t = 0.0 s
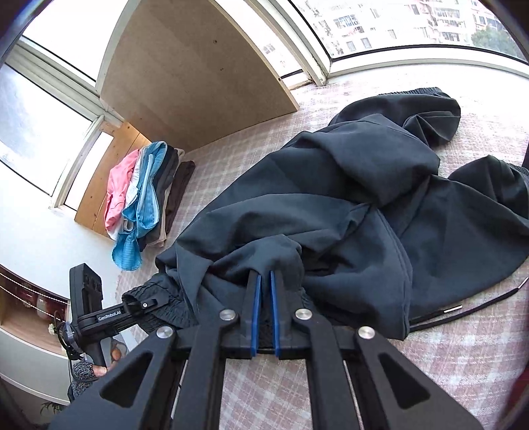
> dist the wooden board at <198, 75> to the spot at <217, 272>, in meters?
0.402 m
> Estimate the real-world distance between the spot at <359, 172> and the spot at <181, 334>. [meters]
0.173 m
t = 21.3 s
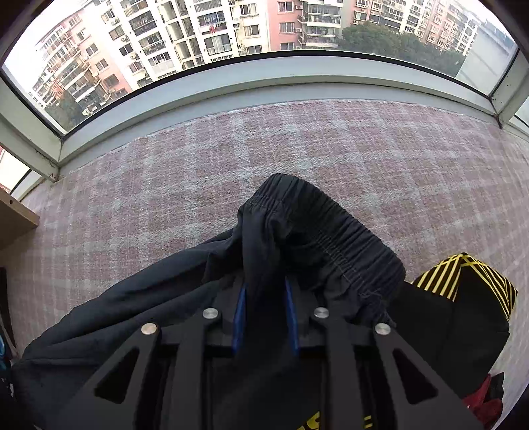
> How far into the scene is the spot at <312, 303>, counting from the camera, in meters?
0.085 m
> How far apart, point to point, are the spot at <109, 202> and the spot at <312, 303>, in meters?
0.276 m
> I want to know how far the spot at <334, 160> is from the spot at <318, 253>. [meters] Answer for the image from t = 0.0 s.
0.088 m
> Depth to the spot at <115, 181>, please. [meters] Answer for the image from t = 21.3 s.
0.232 m
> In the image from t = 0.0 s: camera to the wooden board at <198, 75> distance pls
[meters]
0.344 m
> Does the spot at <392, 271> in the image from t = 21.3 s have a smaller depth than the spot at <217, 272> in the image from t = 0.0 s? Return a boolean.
true
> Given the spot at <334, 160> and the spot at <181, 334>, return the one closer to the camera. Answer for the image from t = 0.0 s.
the spot at <181, 334>
